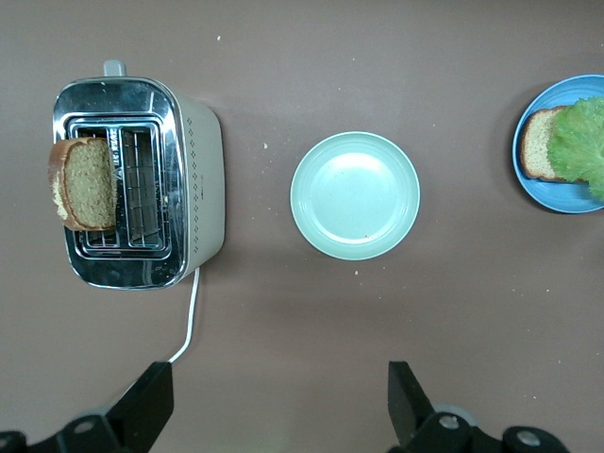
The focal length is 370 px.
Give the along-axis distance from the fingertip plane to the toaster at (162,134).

About 0.26 m.

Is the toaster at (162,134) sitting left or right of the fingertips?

Left!

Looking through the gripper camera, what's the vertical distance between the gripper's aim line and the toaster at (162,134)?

That's 0.15 m up, gripper frame.

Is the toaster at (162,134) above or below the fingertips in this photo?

The toaster at (162,134) appears above the fingertips in the photo.

